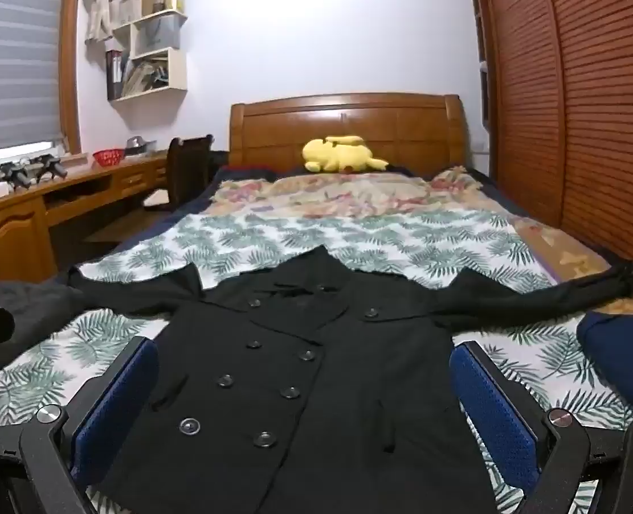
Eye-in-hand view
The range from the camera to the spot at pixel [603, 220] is 752 millimetres.
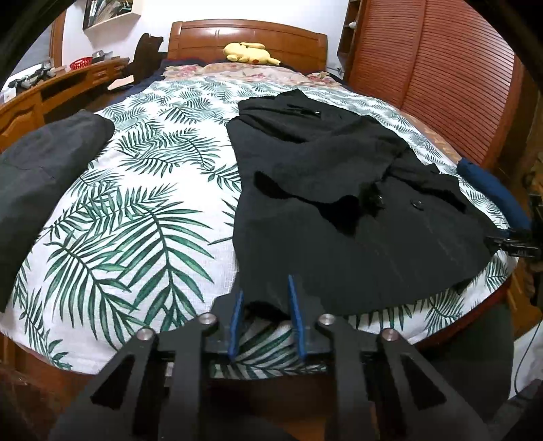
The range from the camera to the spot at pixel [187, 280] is 117 millimetres.
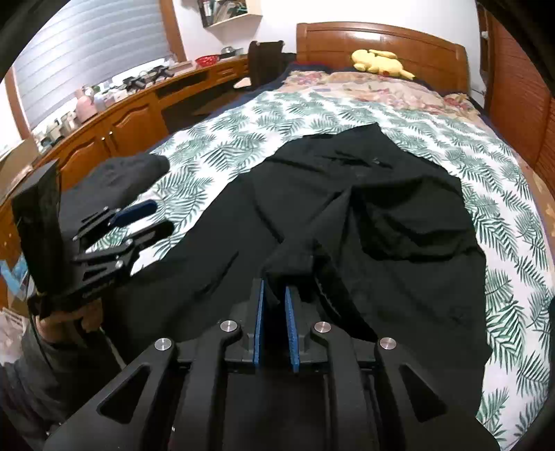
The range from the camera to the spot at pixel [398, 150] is 402 millimetres.
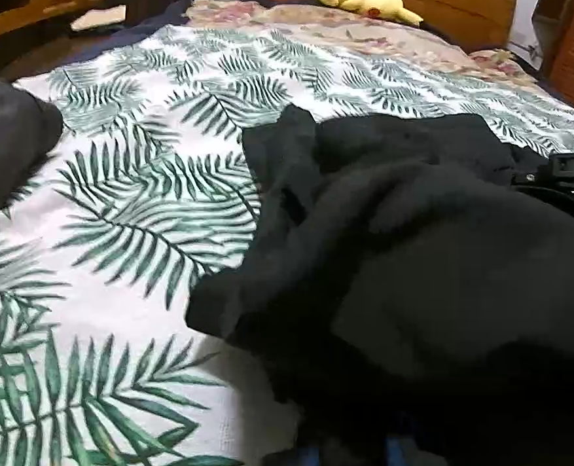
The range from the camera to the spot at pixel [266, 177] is 273 millimetres.
